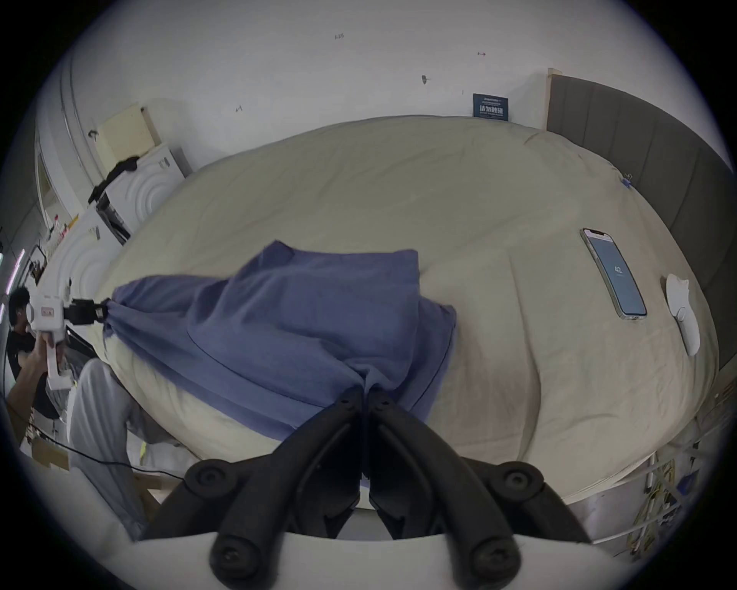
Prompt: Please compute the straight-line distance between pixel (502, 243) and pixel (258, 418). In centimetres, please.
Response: Roughly 29.5 cm.

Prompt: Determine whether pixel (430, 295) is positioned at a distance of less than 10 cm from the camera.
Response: no

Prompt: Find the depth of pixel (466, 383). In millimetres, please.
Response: The depth is 141 mm.

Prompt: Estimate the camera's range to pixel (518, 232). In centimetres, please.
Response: Maybe 21.5 cm.

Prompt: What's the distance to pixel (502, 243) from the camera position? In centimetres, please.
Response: Close to 20.9 cm.

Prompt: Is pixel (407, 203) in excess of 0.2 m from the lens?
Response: yes

